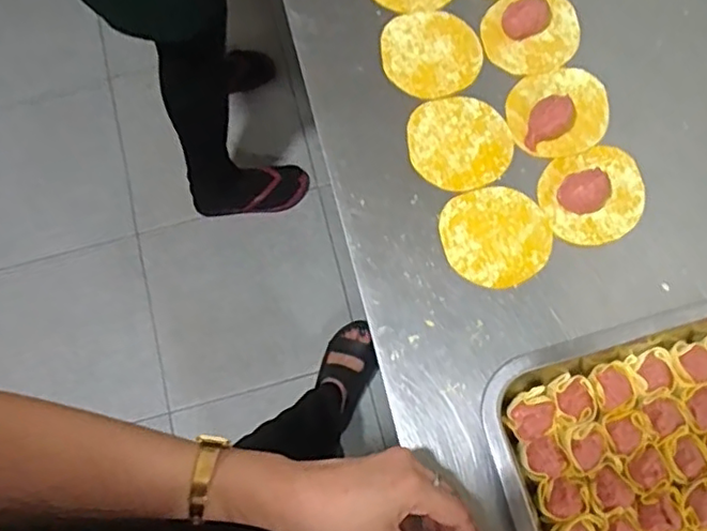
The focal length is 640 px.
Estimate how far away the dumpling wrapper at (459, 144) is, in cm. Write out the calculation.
Endpoints: (406, 144), (514, 144)
Actual span ≈ 8.8 cm
Span in pixels = 514 − 406 = 108 px
Distance from the camera = focal length × actual span / span in pixels = 640 × 8.8 / 108 = 52.1 cm
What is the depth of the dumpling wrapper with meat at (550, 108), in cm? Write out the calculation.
Endpoints: (504, 113), (609, 113)
Actual span ≈ 8.5 cm
Span in pixels = 609 − 504 = 105 px
Distance from the camera = focal length × actual span / span in pixels = 640 × 8.5 / 105 = 51.8 cm
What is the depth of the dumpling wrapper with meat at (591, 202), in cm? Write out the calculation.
Endpoints: (536, 194), (645, 194)
Actual span ≈ 8.5 cm
Span in pixels = 645 − 536 = 109 px
Distance from the camera = focal length × actual span / span in pixels = 640 × 8.5 / 109 = 49.9 cm
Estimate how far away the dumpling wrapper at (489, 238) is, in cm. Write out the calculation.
Endpoints: (439, 237), (553, 237)
Actual span ≈ 8.9 cm
Span in pixels = 553 − 439 = 114 px
Distance from the camera = focal length × actual span / span in pixels = 640 × 8.9 / 114 = 50.0 cm
